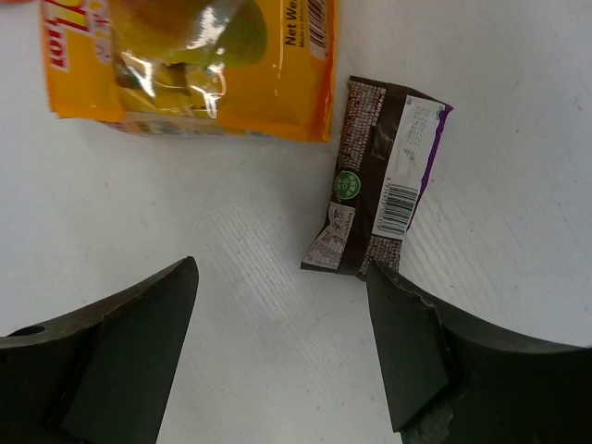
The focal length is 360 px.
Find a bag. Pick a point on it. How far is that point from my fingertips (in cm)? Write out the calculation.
Where the fingertips would meet: at (280, 267), depth ≈ 14.9 cm
Bag: at (153, 67), depth ≈ 16.3 cm
Ahead = object depth - fingertip depth = 16.3 - 14.9 = 1.4 cm
Right of the fingertips ≈ -5.9 cm
Down from the fingertips ≈ -8.9 cm
Distance = sqrt(ahead^2 + right^2 + down^2) = sqrt(1.4^2 + (-5.9)^2 + (-8.9)^2) = 10.8 cm
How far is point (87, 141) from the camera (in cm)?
25.0
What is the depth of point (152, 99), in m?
0.171
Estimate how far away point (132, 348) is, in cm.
9.1
